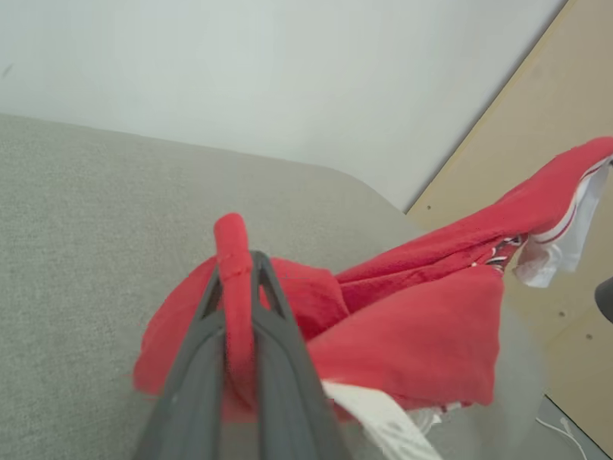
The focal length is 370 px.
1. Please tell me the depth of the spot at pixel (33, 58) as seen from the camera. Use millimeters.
421 millimeters from the camera.
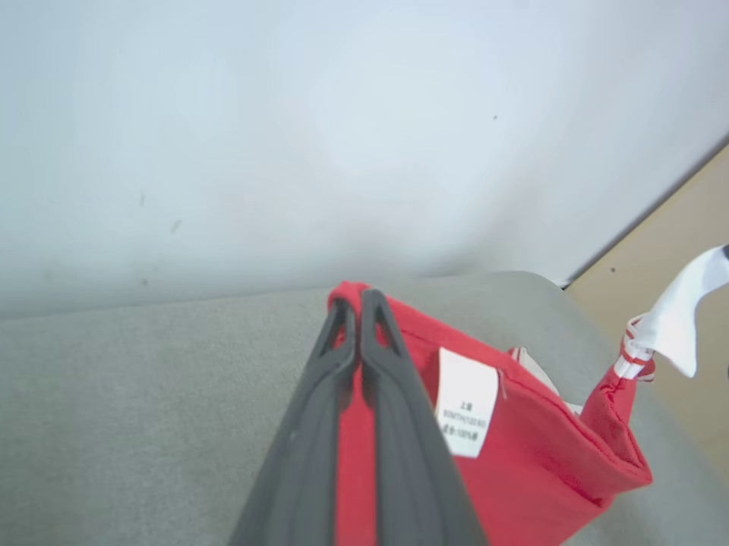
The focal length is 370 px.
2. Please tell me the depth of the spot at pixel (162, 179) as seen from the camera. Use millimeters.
320 millimeters from the camera.
